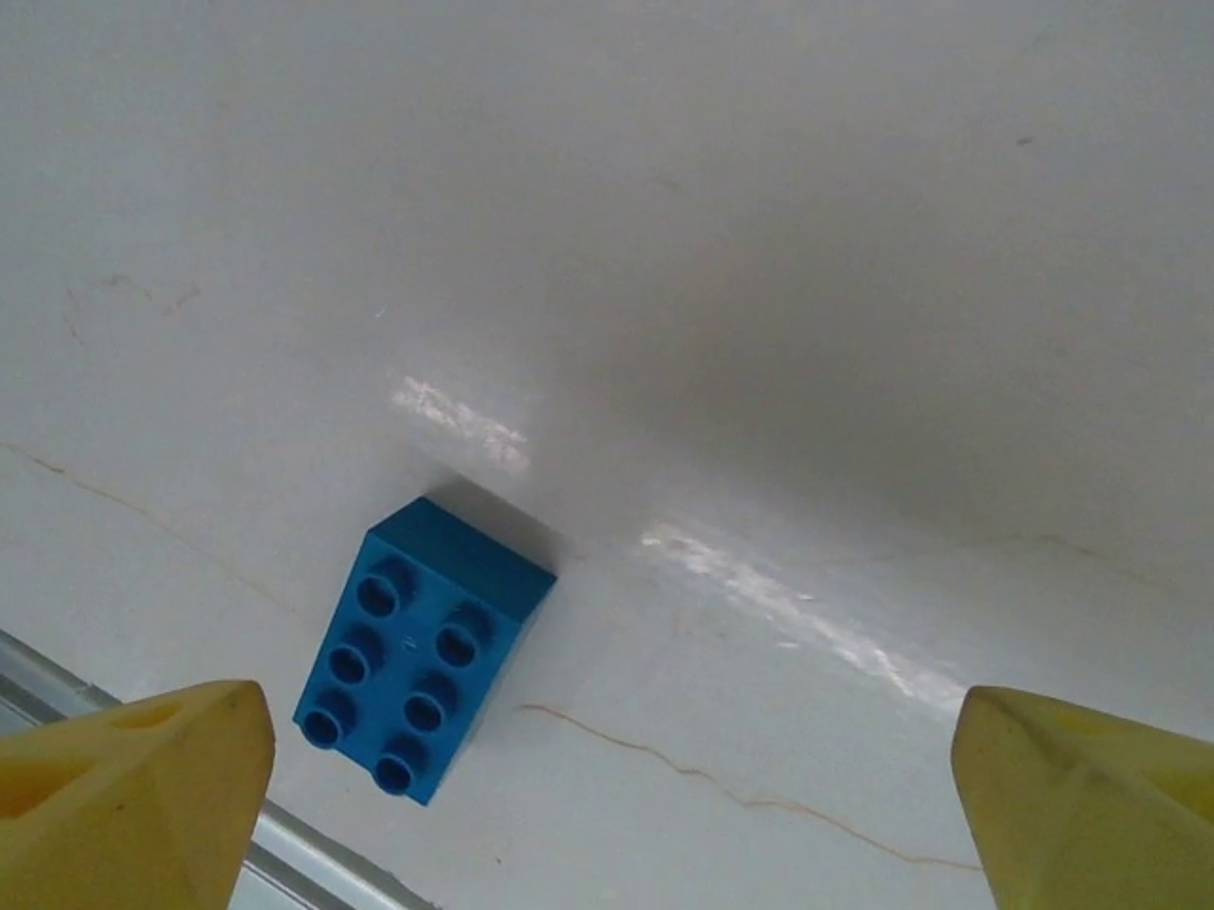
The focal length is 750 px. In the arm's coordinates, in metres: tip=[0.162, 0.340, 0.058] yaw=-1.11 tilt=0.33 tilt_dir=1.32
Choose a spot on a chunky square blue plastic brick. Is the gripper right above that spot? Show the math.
Chunky square blue plastic brick: pixel (437, 607)
Where the gripper would land: (676, 578)
Offset right in the image ≈ -0.039 m
Offset up in the image ≈ -0.002 m
Image right, in the arm's axes = (cos(yaw), sin(yaw)) = (cos(-1.11), sin(-1.11)) = (0.445, -0.896)
Image up, in the arm's axes = (-sin(yaw), cos(yaw)) = (0.896, 0.445)
Move = offset right × image right + offset up × image up = -0.039 × (0.445, -0.896) + (-0.002) × (0.896, 0.445) = (-0.019, 0.034) m
New position = tip + move = (0.162, 0.340) + (-0.019, 0.034) = (0.143, 0.374) m
Distance to move = √((-0.019)² + 0.034²) = 0.039 m
Lined up (within 0.02 m)? 0.039 ≥ 0.02, so no
